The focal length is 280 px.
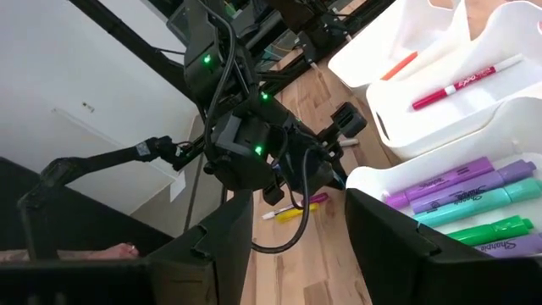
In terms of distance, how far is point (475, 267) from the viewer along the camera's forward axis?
0.149ft

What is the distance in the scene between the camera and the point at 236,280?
0.262ft

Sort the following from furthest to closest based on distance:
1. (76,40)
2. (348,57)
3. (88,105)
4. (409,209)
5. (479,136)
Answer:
(88,105), (76,40), (348,57), (409,209), (479,136)

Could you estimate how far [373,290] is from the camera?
8.3 centimetres

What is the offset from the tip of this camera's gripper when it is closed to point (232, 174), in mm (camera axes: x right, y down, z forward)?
(-57, 5, 181)

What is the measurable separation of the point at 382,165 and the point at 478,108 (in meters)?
0.140

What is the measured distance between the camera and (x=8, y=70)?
2.258 m

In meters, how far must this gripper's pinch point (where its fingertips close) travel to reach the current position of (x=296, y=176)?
0.225

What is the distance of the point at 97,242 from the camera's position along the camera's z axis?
1797mm

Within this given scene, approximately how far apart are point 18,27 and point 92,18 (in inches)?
94.14

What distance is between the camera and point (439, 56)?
39.7 cm

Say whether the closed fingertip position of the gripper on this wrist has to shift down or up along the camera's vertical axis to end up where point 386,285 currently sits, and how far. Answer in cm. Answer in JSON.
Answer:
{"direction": "down", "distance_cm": 1.8}

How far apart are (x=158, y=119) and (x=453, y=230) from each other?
9.916 feet

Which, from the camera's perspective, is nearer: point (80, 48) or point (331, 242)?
point (331, 242)

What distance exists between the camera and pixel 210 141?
0.923 feet

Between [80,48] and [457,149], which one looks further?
[80,48]

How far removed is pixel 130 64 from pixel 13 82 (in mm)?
920

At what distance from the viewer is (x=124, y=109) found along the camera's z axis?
8.947 ft

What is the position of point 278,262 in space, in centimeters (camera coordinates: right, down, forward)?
(0.3, 17.2, 42.9)

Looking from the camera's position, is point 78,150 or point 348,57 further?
point 78,150

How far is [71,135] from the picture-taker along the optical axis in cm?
260.3

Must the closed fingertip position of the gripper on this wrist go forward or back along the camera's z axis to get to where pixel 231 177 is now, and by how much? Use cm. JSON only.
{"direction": "forward", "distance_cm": 18.4}

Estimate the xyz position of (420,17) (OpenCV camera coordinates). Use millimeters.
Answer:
(255, -238, 482)

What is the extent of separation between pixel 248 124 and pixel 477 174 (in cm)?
25.0

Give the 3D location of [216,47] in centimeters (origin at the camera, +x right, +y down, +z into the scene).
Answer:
(-6.4, -11.3, 29.4)

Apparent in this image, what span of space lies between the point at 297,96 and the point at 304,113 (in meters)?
0.088

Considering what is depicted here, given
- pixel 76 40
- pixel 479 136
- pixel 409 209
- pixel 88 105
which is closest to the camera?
pixel 479 136
